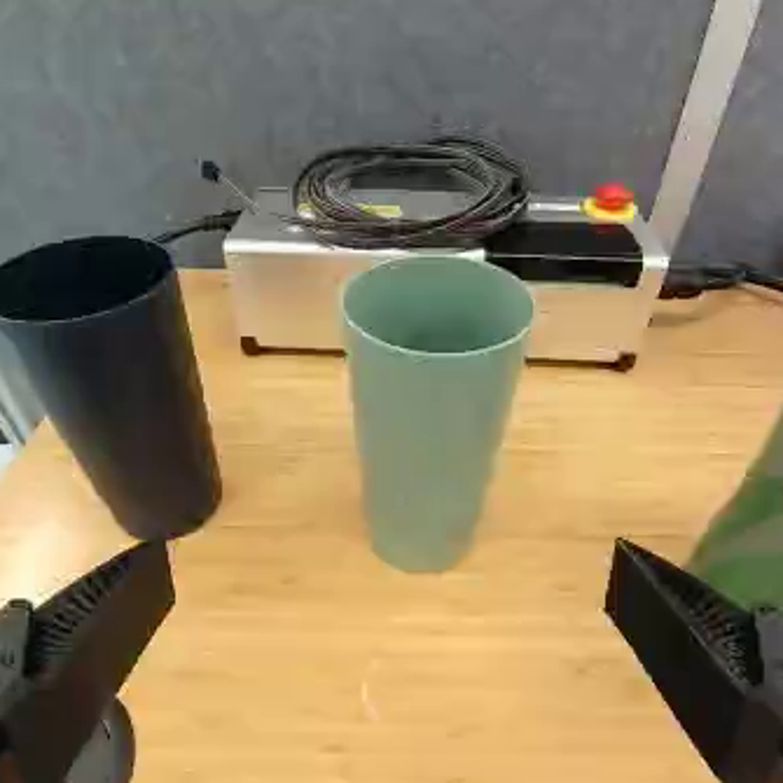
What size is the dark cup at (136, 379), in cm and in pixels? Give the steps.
Physical span ≈ 17.5 cm
Endpoints: (52, 244), (215, 506)
Span in the image = √((215 − 52)² + (506 − 244)²) = 309 px
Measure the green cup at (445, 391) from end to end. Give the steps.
Physical span ≈ 17.1 cm
Endpoints: (431, 254), (463, 552)
Span in the image = √((463 − 431)² + (552 − 254)²) = 300 px
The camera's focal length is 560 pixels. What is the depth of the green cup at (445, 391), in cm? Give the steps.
Depth = focal length × physical span ÷ span in the image = 560 × 17.1 ÷ 300 = 31.9 cm
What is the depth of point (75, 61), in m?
0.529
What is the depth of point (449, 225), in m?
0.421
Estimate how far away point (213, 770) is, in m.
0.259
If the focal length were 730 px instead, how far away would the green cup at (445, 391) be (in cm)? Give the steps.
Depth = focal length × physical span ÷ span in the image = 730 × 17.1 ÷ 300 = 41.6 cm
